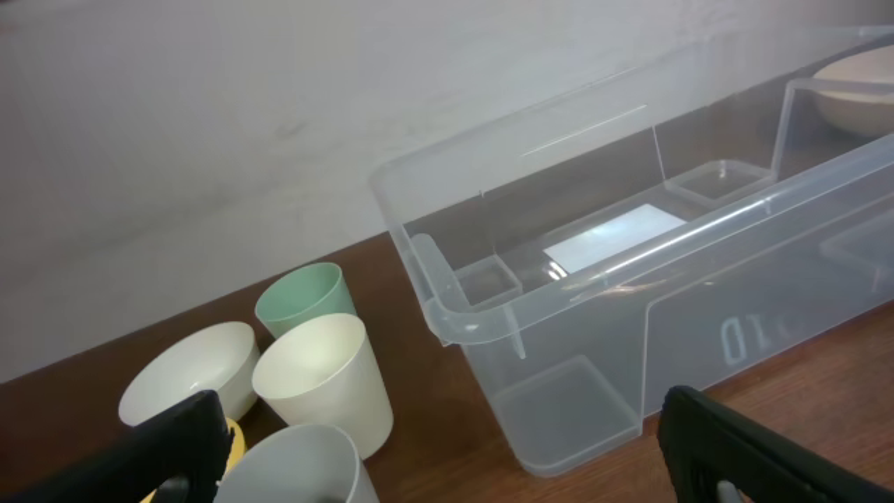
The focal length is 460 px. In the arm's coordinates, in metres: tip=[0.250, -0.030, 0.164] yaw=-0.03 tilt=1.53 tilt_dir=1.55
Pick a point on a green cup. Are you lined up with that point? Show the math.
Green cup: pixel (294, 298)
Spot straight below the gripper: below the image
Gap right in the image ≈ -0.174 m
Gap up in the image ≈ 0.264 m
Image right, in the arm's axes = (cos(yaw), sin(yaw)) = (cos(-0.03), sin(-0.03)) = (1.000, -0.030)
Image up, in the arm's axes = (-sin(yaw), cos(yaw)) = (0.030, 1.000)
Move = gap right × image right + gap up × image up = -0.174 × (1.000, -0.030) + 0.264 × (0.030, 1.000) = (-0.166, 0.269) m
New position = tip + move = (0.250, -0.030) + (-0.166, 0.269) = (0.084, 0.239) m
Length of the move = √((-0.166)² + 0.269²) = 0.316 m
Lined up (within 0.02 m)? 0.316 ≥ 0.02, so no
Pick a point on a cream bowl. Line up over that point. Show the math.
Cream bowl: pixel (210, 362)
Spot straight below the gripper: below the image
Gap right in the image ≈ -0.290 m
Gap up in the image ≈ 0.267 m
Image right, in the arm's axes = (cos(yaw), sin(yaw)) = (cos(-0.03), sin(-0.03)) = (1.000, -0.030)
Image up, in the arm's axes = (-sin(yaw), cos(yaw)) = (0.030, 1.000)
Move = gap right × image right + gap up × image up = -0.290 × (1.000, -0.030) + 0.267 × (0.030, 1.000) = (-0.282, 0.276) m
New position = tip + move = (0.250, -0.030) + (-0.282, 0.276) = (-0.032, 0.246) m
Length of the move = √((-0.282)² + 0.276²) = 0.395 m
Lined up to begin with (within 0.02 m)? 0.395 ≥ 0.02, so no
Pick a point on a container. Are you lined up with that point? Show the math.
Container: pixel (696, 263)
Spot straight below the gripper: below the image
Gap right in the image ≈ 0.103 m
Gap up in the image ≈ 0.114 m
Image right, in the arm's axes = (cos(yaw), sin(yaw)) = (cos(-0.03), sin(-0.03)) = (1.000, -0.030)
Image up, in the arm's axes = (-sin(yaw), cos(yaw)) = (0.030, 1.000)
Move = gap right × image right + gap up × image up = 0.103 × (1.000, -0.030) + 0.114 × (0.030, 1.000) = (0.106, 0.111) m
New position = tip + move = (0.250, -0.030) + (0.106, 0.111) = (0.356, 0.081) m
Length of the move = √(0.106² + 0.111²) = 0.153 m
Lined up (within 0.02 m)? 0.153 ≥ 0.02, so no
